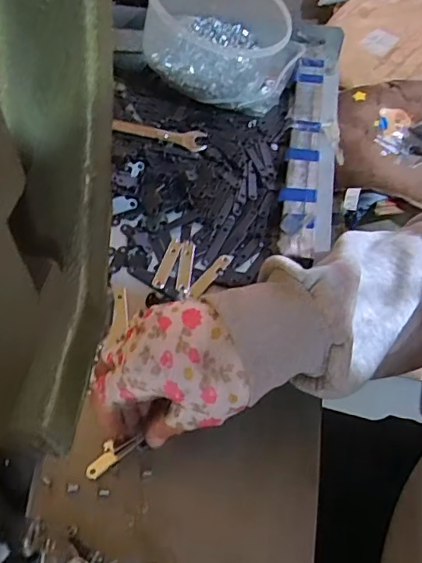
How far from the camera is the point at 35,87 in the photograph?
14.9 cm

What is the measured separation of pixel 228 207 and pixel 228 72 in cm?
17.4

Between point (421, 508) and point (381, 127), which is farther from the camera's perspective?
point (381, 127)

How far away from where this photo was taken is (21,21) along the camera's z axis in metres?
0.142

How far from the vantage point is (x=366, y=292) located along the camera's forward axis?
33.5cm

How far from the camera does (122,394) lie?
306mm

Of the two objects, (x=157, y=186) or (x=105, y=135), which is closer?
(x=105, y=135)

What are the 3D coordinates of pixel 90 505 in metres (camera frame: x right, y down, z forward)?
(-0.077, 0.143, 0.331)

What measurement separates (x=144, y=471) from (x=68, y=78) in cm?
26.6

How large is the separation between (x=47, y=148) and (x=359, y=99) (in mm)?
1035

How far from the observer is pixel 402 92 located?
3.614ft

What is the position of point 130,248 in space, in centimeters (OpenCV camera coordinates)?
(-6.9, -2.9, 45.4)

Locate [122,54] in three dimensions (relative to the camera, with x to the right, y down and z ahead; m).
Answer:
(-0.102, -0.260, 0.605)

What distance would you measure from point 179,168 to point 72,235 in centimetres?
35.8

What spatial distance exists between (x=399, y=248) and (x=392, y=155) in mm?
707

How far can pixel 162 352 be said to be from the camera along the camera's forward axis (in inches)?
11.69

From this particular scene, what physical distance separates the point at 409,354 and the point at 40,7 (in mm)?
310

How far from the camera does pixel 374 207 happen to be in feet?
3.192

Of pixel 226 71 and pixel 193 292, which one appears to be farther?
pixel 226 71

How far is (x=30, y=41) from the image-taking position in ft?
0.473

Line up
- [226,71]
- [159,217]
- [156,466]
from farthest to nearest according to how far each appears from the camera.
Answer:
1. [226,71]
2. [159,217]
3. [156,466]

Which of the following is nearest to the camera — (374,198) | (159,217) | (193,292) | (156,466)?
(156,466)

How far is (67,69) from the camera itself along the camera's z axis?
146mm
